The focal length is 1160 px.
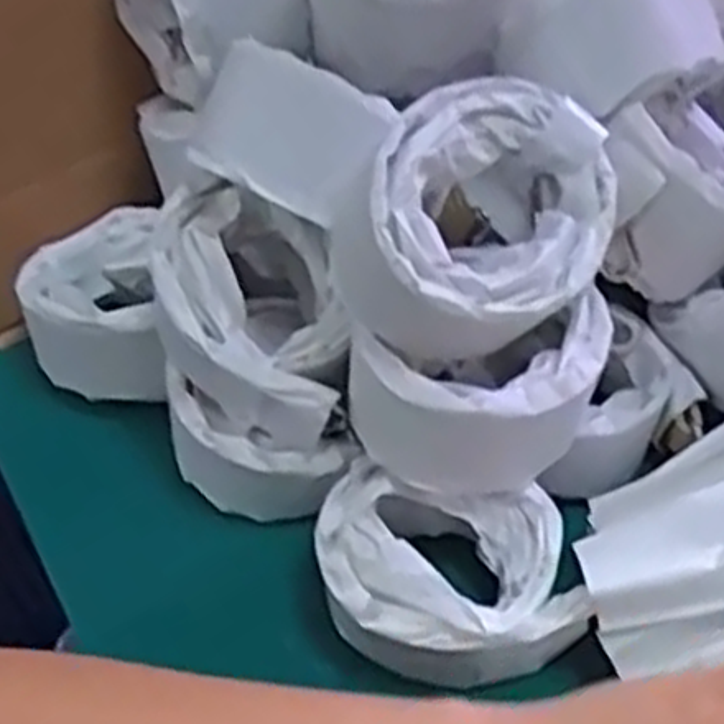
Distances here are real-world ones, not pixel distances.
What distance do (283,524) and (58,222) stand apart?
0.638 ft

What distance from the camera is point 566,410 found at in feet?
1.504

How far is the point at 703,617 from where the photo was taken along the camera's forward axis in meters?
0.416

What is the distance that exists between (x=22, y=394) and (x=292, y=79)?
8.99 inches

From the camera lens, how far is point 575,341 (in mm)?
445

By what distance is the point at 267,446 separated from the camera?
49.5cm

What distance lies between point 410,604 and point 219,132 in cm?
20.2

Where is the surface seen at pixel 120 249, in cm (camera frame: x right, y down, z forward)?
(-11.8, -5.4, 58.7)

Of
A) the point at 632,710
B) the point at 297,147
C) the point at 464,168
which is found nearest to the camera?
the point at 632,710

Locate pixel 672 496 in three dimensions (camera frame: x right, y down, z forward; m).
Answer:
(0.118, 0.051, 0.432)

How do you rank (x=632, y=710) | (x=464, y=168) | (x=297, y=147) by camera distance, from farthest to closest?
(x=297, y=147)
(x=464, y=168)
(x=632, y=710)

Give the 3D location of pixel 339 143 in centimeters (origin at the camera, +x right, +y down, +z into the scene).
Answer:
(-0.8, -8.4, 46.5)

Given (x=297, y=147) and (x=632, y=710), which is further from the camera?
(x=297, y=147)

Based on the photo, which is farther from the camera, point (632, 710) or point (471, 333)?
point (471, 333)

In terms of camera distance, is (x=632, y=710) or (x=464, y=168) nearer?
(x=632, y=710)

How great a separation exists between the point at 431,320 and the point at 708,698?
167mm

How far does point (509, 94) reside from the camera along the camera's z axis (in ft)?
1.399

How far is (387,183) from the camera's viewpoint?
399 mm

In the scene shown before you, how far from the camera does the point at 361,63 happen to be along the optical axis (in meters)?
0.521

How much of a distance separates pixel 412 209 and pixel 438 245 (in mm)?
15

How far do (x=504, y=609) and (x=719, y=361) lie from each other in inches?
5.82

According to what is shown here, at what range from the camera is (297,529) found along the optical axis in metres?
0.503

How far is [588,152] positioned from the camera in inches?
17.17
